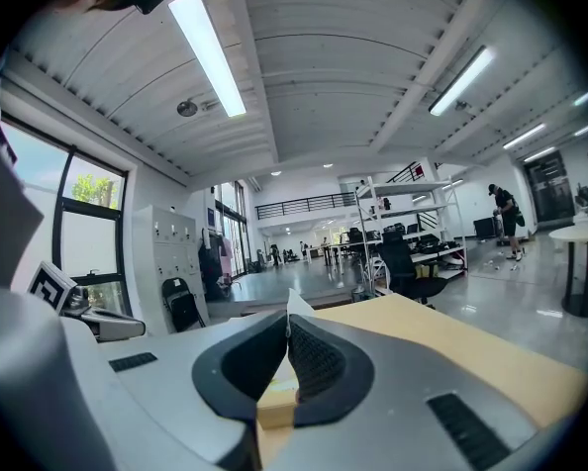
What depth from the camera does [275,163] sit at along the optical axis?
2.42 metres

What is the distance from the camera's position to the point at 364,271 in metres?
2.51

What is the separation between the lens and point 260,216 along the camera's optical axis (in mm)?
4465

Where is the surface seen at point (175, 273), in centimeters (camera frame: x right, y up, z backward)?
(-147.1, -46.4, -153.6)

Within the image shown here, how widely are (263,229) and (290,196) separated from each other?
131.0 cm

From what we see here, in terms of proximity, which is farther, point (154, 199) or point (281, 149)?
point (281, 149)

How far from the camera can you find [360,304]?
2.400 ft

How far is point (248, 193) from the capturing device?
4449 millimetres

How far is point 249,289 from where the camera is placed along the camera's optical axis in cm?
302.3

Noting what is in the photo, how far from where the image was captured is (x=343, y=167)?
14.677 ft

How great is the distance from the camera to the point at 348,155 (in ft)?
8.21

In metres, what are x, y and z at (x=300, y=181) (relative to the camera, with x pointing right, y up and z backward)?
(0.202, 1.683, -4.523)

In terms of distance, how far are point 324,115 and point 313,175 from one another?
9.129ft

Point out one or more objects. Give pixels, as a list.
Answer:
- box (276,402)

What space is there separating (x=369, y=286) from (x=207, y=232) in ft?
10.46

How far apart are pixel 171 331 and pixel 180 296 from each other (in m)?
0.43

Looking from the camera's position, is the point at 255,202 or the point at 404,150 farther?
the point at 255,202

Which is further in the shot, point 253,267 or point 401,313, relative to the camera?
point 253,267
